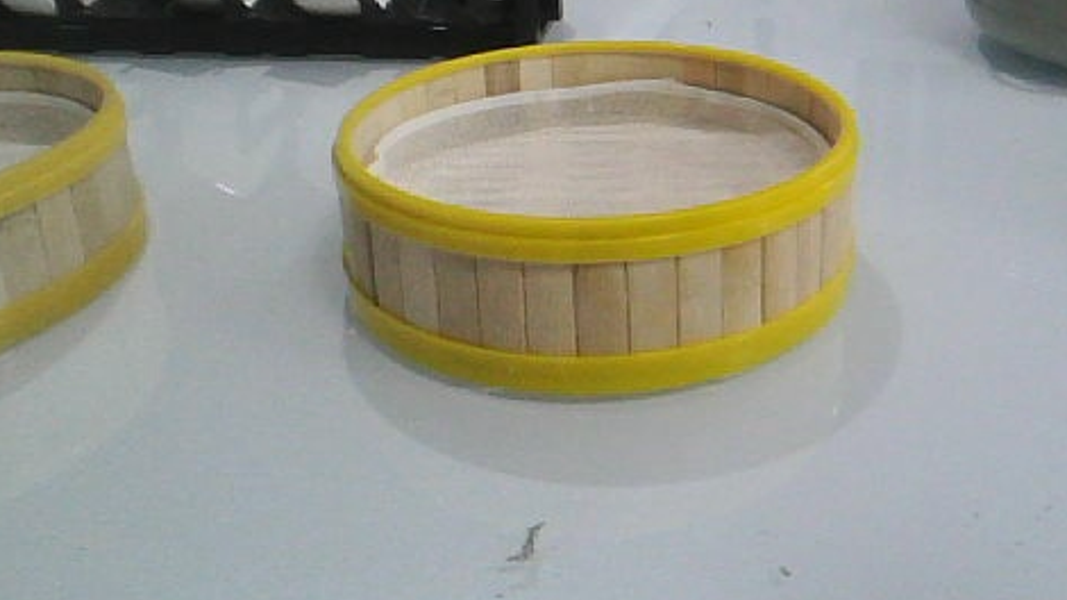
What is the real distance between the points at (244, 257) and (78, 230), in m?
0.073
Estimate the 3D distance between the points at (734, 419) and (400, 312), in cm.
12.9
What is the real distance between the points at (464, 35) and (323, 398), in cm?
39.3
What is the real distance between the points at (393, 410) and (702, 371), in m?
0.112
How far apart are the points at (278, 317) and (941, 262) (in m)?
0.287
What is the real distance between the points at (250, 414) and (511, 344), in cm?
9.7
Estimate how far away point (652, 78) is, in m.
0.576
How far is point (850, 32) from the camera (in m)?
0.836
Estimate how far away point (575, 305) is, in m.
0.388
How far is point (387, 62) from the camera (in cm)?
75.8
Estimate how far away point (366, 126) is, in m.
0.495
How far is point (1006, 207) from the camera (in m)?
0.553
